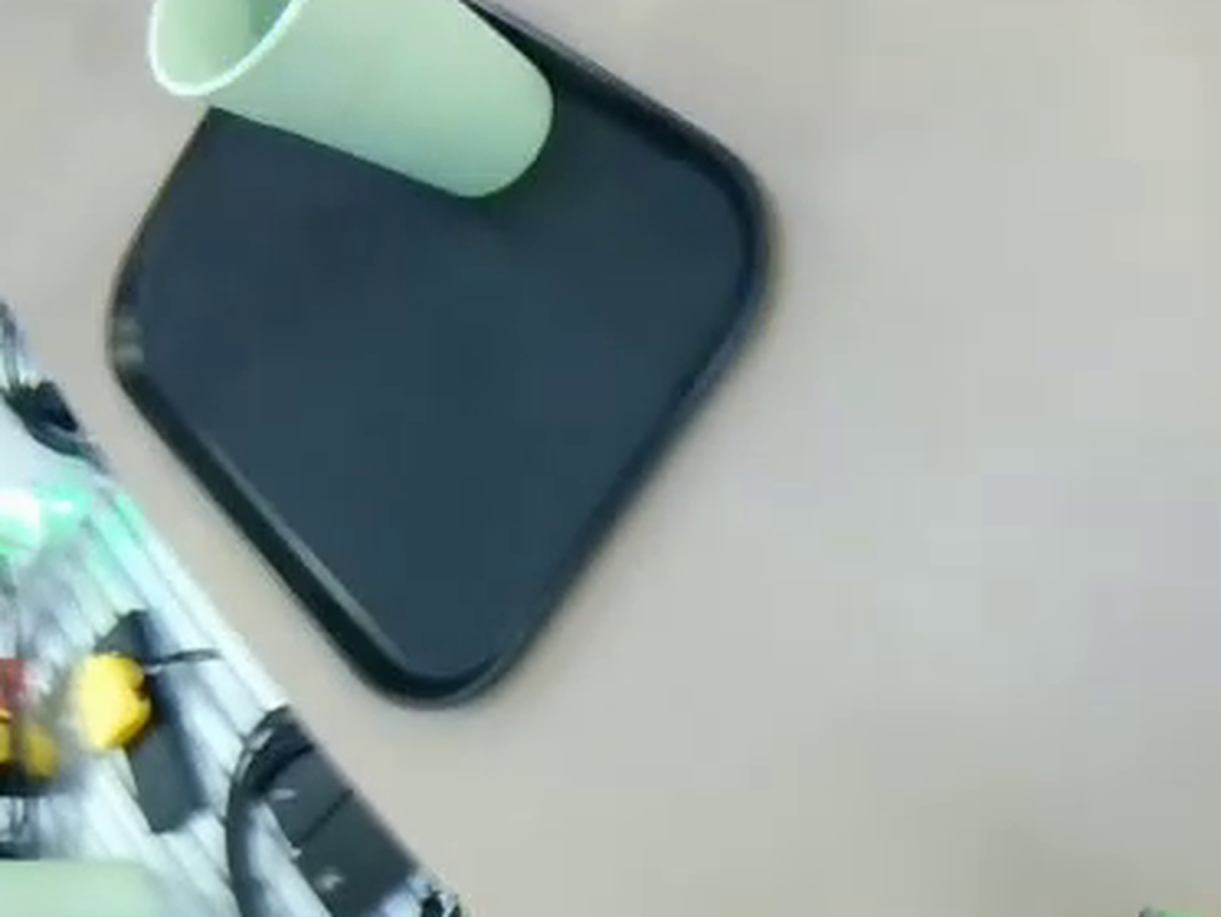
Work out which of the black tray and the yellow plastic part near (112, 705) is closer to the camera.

the black tray

